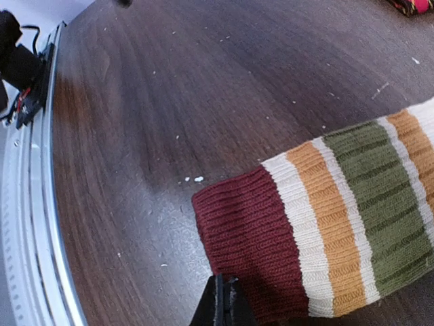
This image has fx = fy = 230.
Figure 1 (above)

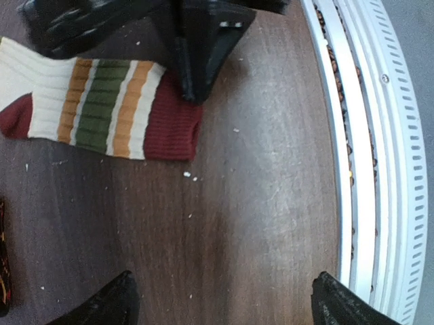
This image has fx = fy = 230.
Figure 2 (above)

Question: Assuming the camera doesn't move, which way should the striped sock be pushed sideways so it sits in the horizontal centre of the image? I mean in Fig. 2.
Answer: Right.

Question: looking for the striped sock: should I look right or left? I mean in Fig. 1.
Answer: Right.

